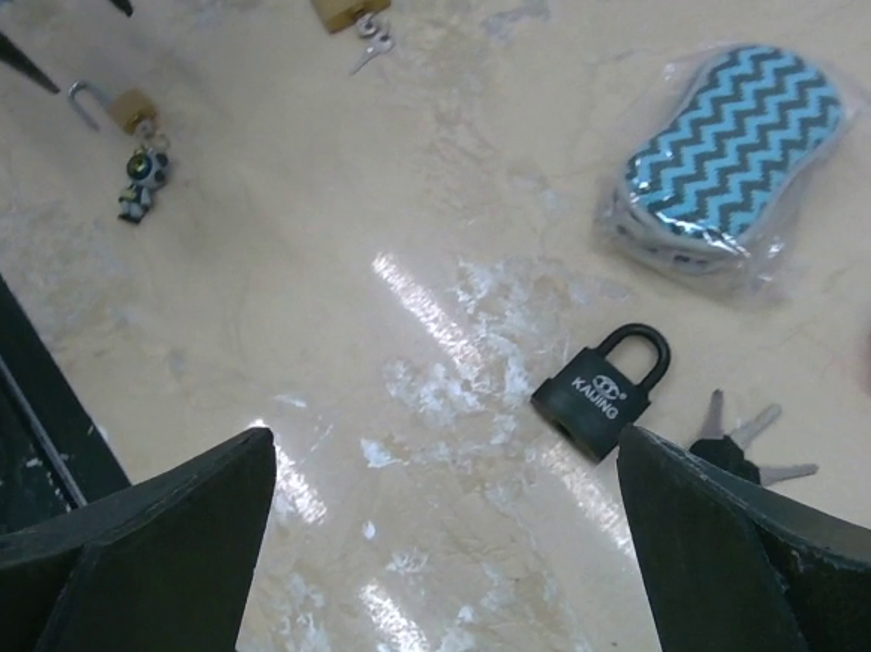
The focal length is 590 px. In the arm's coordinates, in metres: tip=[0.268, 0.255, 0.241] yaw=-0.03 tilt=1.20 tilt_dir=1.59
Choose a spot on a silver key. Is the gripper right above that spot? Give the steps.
Silver key: pixel (380, 44)
Spot straight below the gripper: (489, 512)
Offset right in the picture ≈ -0.080 m
Offset up in the picture ≈ 0.362 m
Picture right, in the arm's axes = (cos(yaw), sin(yaw)) = (cos(-0.03), sin(-0.03)) = (1.000, -0.030)
Picture up, in the arm's axes = (-sin(yaw), cos(yaw)) = (0.030, 1.000)
Move = offset right · picture right + offset up · picture up = -0.080 · (1.000, -0.030) + 0.362 · (0.030, 1.000) = (-0.069, 0.364) m
Target = tip + move = (0.268, 0.255) + (-0.069, 0.364) = (0.199, 0.619) m
Distance to move = √((-0.069)² + 0.364²) = 0.370 m
Lined up (within 0.02 m)? 0.370 ≥ 0.02, so no
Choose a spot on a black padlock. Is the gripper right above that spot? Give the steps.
Black padlock: pixel (590, 403)
Spot straight below the gripper: (489, 512)
Offset right in the picture ≈ 0.061 m
Offset up in the picture ≈ 0.060 m
Picture right, in the arm's axes = (cos(yaw), sin(yaw)) = (cos(-0.03), sin(-0.03)) = (1.000, -0.030)
Picture up, in the arm's axes = (-sin(yaw), cos(yaw)) = (0.030, 1.000)
Move = offset right · picture right + offset up · picture up = 0.061 · (1.000, -0.030) + 0.060 · (0.030, 1.000) = (0.063, 0.058) m
Target = tip + move = (0.268, 0.255) + (0.063, 0.058) = (0.331, 0.313) m
Distance to move = √(0.063² + 0.058²) = 0.086 m
Lined up (within 0.02 m)? 0.086 ≥ 0.02, so no
